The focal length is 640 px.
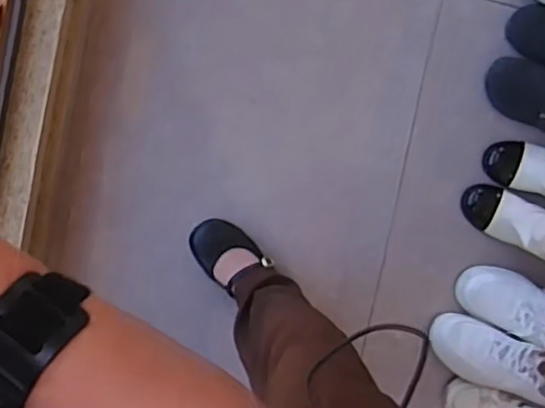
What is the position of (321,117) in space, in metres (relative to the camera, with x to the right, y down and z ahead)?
(0.087, -0.155, 1.134)

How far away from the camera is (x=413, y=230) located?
1.19 meters

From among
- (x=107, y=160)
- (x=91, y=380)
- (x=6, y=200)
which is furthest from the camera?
(x=107, y=160)

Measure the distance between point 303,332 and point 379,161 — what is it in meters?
0.43

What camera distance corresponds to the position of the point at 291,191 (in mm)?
1159

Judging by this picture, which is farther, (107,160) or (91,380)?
(107,160)

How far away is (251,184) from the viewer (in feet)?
3.79

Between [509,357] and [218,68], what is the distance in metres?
0.72

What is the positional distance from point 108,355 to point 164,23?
2.958 ft

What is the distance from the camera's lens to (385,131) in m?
1.16

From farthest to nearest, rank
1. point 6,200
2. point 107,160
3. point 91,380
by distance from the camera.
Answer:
point 107,160
point 6,200
point 91,380

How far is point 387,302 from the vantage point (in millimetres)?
1193

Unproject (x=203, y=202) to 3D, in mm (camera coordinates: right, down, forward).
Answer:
(-124, -3, 1153)

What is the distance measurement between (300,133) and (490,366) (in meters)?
0.54

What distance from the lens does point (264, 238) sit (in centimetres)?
117.4

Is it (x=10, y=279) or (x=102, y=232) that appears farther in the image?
(x=102, y=232)

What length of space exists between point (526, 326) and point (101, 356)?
1.02 metres

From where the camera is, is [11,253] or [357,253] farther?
[357,253]

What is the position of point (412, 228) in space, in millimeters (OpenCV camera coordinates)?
(259, 45, 1188)

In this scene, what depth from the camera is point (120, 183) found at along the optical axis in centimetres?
112.7

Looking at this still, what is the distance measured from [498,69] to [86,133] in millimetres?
733

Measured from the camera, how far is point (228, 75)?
1117mm

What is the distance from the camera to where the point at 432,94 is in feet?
3.77
